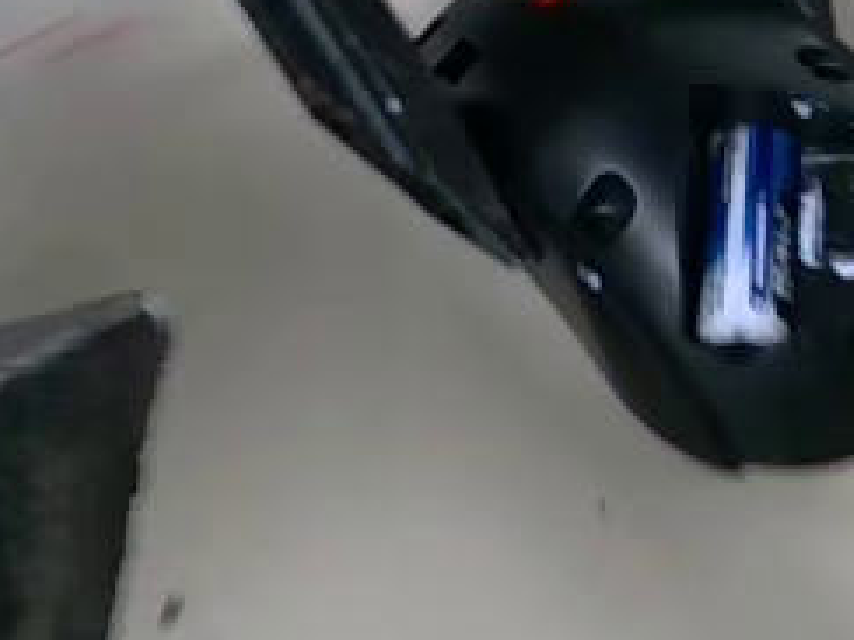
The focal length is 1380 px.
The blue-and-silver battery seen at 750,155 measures 1.1 cm across.
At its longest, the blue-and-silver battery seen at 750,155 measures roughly 3.1 cm.
